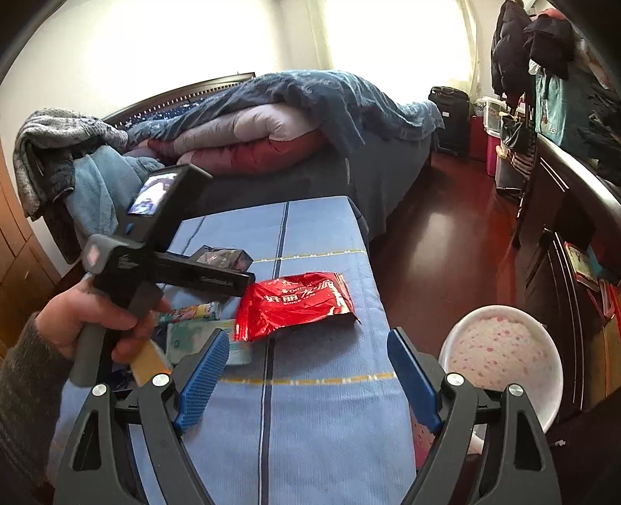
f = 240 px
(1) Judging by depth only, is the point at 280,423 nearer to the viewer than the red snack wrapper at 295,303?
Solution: yes
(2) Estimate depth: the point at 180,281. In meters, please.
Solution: approximately 0.167 m
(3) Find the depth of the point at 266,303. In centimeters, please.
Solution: approximately 21.0 cm
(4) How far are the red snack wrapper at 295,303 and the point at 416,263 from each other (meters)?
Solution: approximately 0.899 m
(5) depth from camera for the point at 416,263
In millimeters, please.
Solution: approximately 961 mm
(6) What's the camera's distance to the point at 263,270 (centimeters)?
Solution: approximately 28.4 cm
